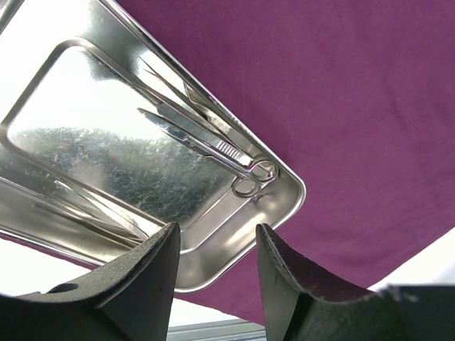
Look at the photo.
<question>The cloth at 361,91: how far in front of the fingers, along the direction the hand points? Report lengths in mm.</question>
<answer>158mm more.</answer>
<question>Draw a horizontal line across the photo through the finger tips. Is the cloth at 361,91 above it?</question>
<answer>Yes.</answer>
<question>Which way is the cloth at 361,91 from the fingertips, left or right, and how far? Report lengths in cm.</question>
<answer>It comes to 11.7cm right.</answer>
